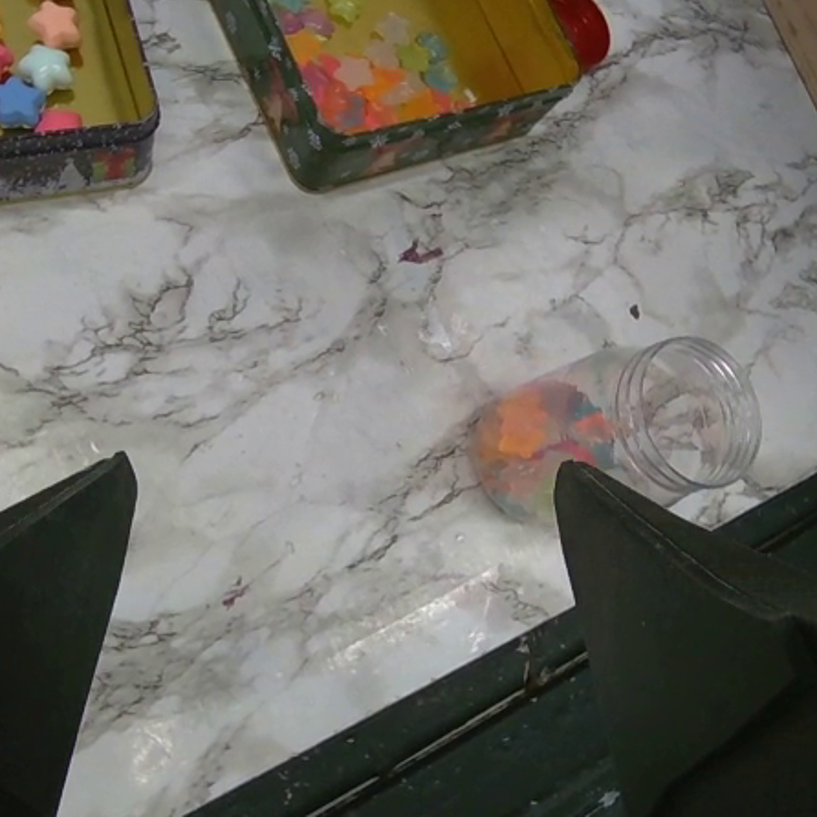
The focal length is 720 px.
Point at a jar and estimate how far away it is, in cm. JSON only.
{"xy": [665, 414], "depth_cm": 27.7}
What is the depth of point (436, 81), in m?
0.42
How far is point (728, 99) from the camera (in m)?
0.53
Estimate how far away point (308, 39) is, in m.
0.40
